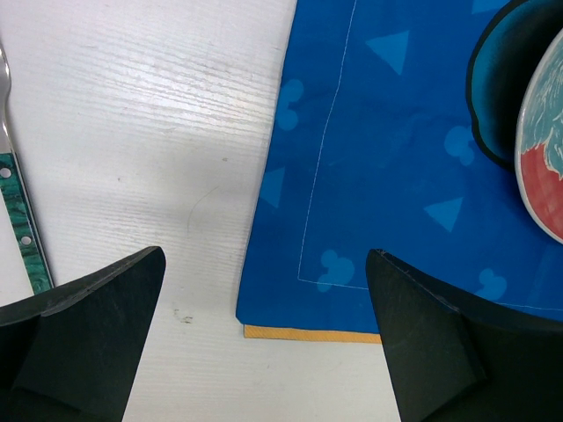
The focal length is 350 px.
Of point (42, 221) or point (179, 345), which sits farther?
point (179, 345)

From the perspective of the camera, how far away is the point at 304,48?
241 millimetres

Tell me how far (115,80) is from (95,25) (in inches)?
1.33

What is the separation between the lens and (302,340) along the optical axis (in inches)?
11.62

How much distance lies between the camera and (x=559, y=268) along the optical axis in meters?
0.331

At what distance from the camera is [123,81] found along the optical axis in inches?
8.90

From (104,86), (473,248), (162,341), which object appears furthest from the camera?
(473,248)

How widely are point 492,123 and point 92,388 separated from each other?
1.051ft

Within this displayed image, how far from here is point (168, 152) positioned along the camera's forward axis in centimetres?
24.2

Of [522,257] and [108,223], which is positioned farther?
[522,257]

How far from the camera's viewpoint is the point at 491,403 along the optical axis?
0.220 ft

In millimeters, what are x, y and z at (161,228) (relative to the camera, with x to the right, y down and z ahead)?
(-86, 9, 253)

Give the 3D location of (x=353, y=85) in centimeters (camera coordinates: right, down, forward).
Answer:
(5.5, -9.6, 25.3)

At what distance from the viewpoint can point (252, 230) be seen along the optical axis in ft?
0.868

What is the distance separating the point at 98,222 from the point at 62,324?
0.597 feet

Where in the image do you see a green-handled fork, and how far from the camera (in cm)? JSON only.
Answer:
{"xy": [20, 220], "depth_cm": 22.4}

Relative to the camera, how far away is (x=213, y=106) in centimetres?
24.0

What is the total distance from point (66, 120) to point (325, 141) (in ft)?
0.589
